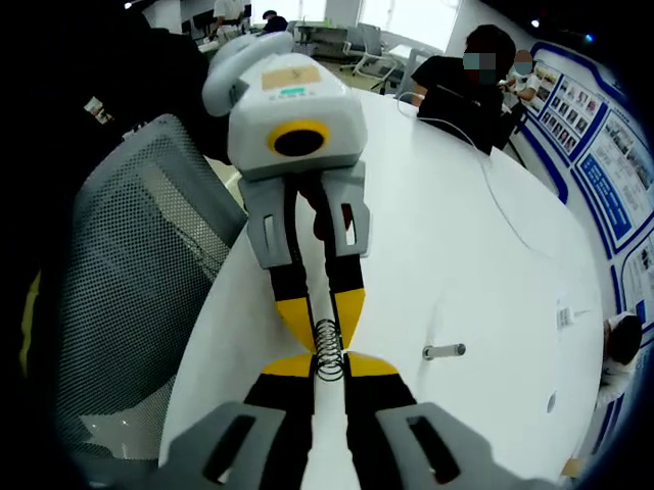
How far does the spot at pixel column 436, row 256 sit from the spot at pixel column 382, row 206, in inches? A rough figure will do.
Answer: approximately 4 in
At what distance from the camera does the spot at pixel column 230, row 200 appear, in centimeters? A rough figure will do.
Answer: approximately 23 cm
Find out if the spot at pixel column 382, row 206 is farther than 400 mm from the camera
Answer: no
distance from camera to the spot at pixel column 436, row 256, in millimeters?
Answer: approximately 255 mm
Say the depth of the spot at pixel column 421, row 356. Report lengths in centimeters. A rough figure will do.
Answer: approximately 20 cm
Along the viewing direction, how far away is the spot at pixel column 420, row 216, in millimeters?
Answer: approximately 282 mm
